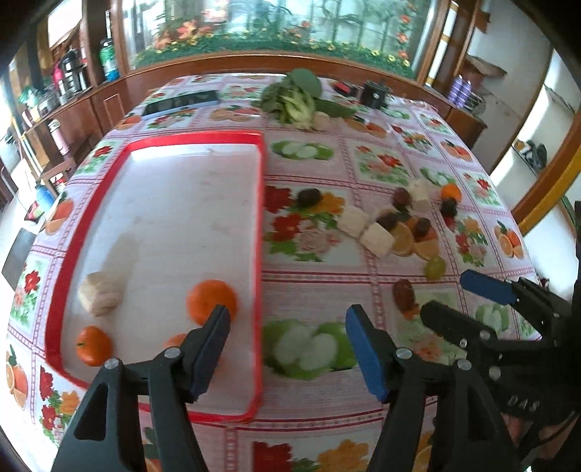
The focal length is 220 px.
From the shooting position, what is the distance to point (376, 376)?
0.07 metres

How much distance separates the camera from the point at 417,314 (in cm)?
18.0

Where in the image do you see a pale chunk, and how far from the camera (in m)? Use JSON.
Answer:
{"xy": [100, 298], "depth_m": 0.127}

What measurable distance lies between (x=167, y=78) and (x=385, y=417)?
1476 millimetres

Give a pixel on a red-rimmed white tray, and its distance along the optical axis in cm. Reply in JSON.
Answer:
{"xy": [259, 203], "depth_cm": 18.7}

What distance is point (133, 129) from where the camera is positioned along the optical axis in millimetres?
296

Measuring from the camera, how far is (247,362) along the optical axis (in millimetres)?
146

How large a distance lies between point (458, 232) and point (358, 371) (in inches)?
9.35

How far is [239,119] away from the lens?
1.053 ft

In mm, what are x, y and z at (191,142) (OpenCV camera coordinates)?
(-125, -142, 250)

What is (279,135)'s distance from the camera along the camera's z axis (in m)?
0.30

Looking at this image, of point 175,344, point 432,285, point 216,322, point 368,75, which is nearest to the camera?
point 216,322

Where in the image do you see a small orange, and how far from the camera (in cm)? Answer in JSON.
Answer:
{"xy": [450, 190], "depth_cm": 24.9}

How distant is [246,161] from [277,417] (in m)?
0.27

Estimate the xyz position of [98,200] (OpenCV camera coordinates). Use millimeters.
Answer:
(-222, -59, 188)

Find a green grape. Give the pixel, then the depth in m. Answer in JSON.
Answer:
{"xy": [434, 268], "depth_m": 0.190}

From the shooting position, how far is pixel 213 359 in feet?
0.27

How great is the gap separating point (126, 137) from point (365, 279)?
433 millimetres

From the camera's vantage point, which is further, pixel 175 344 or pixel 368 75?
pixel 368 75

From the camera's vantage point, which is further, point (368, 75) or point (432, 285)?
point (368, 75)

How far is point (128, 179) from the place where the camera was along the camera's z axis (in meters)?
0.23
